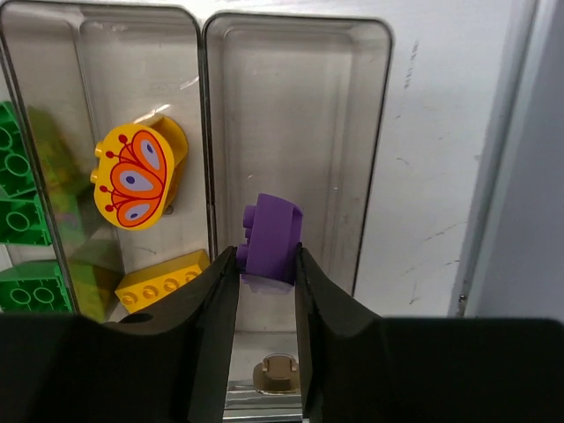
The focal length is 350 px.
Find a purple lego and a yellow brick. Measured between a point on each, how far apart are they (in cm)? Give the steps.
Purple lego: pixel (270, 222), depth ≈ 13.7 cm
Yellow brick: pixel (144, 286), depth ≈ 23.3 cm
Offset in the image plane ≈ 10.0 cm
Depth offset = 23.3 − 13.7 = 9.6 cm
Distance = √(offset in the image plane² + depth offset²) = √(10.0² + 9.6²) = 13.9 cm
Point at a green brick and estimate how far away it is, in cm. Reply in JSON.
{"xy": [32, 286], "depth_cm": 22.9}
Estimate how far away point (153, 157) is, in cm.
18.1
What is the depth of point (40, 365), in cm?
3.2
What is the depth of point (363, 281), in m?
0.27
